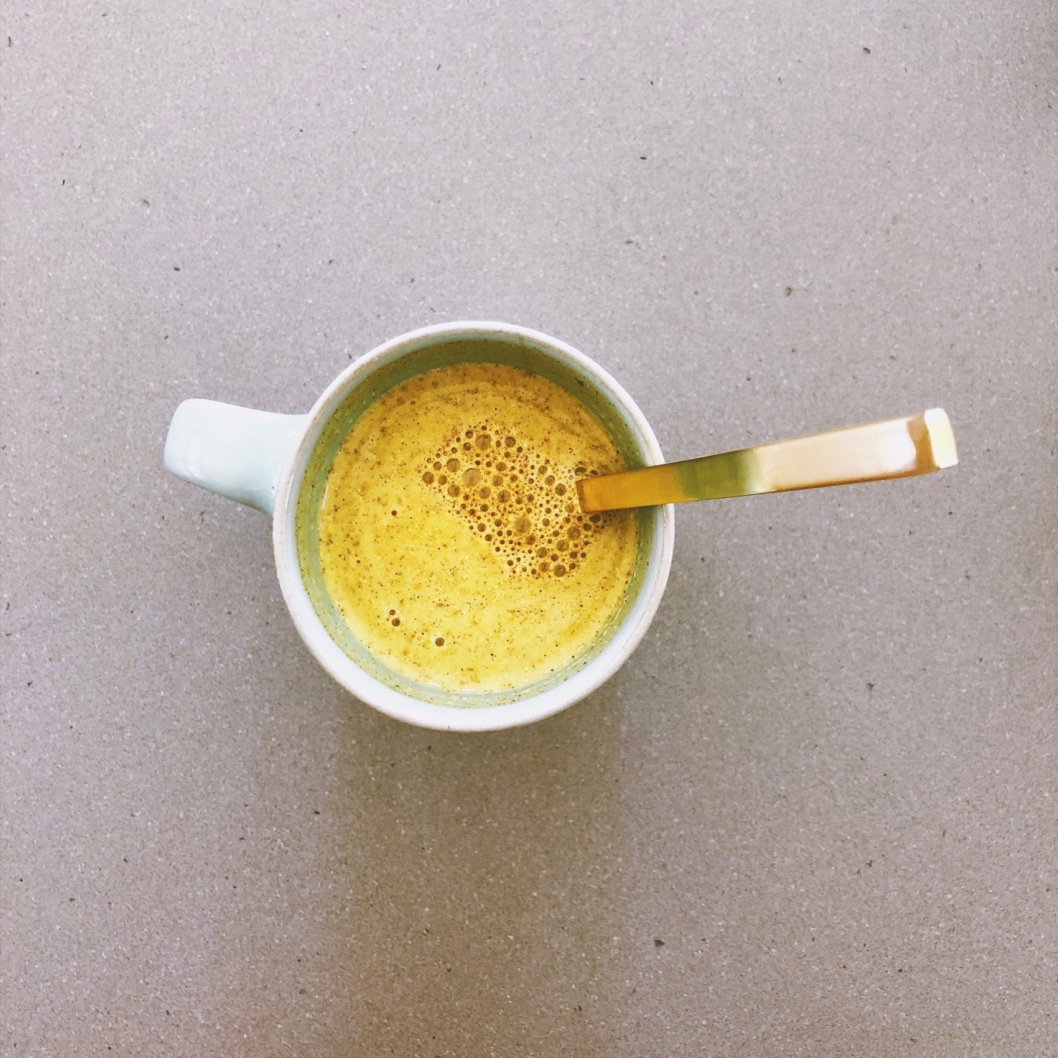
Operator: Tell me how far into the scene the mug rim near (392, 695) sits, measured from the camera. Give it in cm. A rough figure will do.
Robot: 31 centimetres
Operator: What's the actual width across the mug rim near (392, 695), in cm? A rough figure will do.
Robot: 9 centimetres
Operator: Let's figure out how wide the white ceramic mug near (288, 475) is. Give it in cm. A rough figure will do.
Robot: 9 centimetres
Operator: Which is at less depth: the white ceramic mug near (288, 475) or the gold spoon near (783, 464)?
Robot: the gold spoon
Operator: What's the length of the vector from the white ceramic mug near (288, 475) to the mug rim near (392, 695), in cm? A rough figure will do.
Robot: 6 centimetres
